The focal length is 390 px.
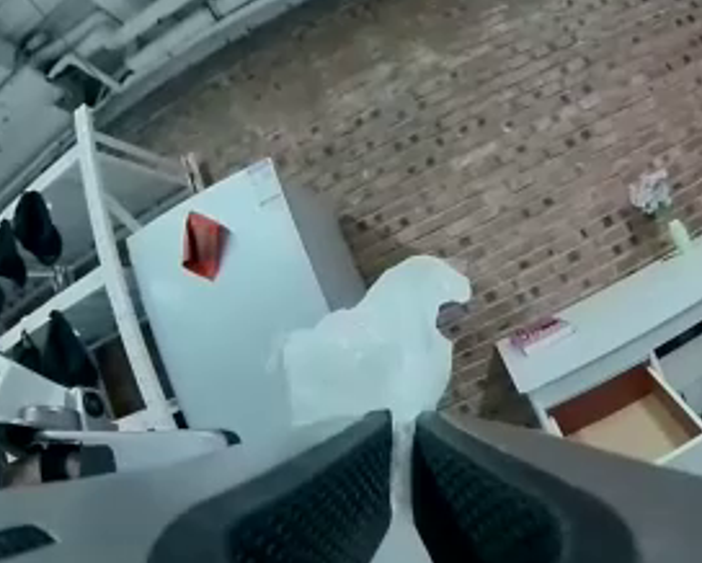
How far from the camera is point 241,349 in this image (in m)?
1.044

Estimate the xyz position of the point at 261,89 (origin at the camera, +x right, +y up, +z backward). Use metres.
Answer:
(-0.456, 0.923, -1.731)

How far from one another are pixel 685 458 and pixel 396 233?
123.9 centimetres

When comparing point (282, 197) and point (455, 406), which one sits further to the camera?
point (455, 406)

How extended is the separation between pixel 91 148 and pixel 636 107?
2.140 m

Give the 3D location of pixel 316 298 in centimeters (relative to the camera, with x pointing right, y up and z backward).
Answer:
(-8.9, -4.3, -99.4)

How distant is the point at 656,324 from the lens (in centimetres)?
78.7

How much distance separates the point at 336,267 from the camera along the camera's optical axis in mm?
1271

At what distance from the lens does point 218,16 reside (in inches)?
60.01

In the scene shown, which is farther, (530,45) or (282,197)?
(530,45)

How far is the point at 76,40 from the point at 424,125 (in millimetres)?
1738

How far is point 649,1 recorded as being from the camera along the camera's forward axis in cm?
123.2

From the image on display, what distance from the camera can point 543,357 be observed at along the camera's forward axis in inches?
40.19

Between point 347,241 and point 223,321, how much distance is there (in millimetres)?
726

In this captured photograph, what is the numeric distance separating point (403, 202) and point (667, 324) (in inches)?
42.09

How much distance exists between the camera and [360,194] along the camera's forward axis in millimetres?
1621

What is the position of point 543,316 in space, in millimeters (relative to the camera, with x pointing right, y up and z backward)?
(763, -158, -1446)

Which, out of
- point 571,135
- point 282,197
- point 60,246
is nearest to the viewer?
point 282,197

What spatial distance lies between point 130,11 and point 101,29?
6.27 inches

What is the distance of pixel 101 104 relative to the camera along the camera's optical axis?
175.7 cm

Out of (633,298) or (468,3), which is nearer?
(633,298)

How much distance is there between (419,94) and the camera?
154.2 centimetres

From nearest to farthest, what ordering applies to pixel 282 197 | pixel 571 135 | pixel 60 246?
pixel 282 197
pixel 60 246
pixel 571 135
